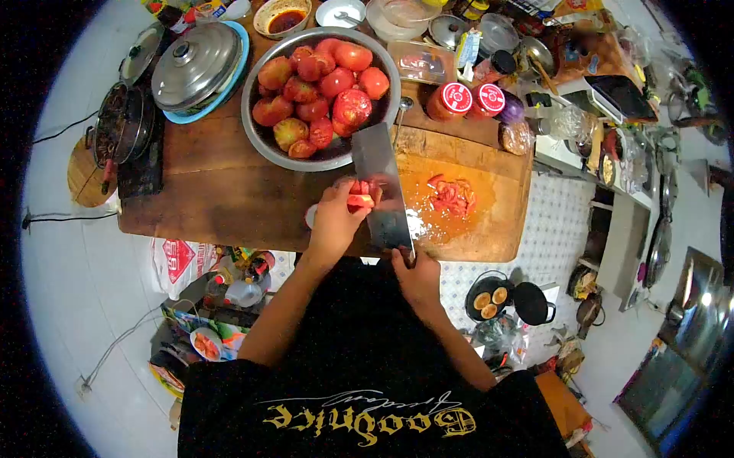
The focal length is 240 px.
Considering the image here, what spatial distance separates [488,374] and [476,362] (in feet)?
0.121

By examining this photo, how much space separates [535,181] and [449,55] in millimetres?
1214

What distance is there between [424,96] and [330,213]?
391 millimetres

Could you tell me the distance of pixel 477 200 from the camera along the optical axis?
56.2 centimetres

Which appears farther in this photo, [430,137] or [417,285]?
[430,137]

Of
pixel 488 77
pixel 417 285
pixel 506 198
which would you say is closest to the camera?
pixel 417 285

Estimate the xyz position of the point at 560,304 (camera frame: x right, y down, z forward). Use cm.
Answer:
(165.6, 65.6, 162.9)

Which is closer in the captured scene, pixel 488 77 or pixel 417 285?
pixel 417 285

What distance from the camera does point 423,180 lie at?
0.540 metres

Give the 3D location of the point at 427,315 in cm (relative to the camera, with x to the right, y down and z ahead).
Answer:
(7.5, 13.2, 36.1)

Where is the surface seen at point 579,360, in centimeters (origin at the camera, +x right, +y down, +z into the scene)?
(215.2, 137.3, 157.4)

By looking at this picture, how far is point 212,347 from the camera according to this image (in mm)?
745

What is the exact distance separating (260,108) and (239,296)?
994 millimetres

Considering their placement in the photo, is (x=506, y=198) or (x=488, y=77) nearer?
(x=488, y=77)

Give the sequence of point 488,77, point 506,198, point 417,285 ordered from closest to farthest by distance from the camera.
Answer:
point 417,285 < point 488,77 < point 506,198

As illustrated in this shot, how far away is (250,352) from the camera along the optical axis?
10.74 inches

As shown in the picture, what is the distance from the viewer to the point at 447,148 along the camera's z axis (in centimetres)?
52.2

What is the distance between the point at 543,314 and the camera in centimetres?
115.7

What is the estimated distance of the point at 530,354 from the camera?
1.736 m

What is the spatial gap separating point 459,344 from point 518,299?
4.362 ft

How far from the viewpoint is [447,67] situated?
0.441 metres

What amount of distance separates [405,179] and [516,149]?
0.328 meters

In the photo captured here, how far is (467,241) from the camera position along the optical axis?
0.583 metres
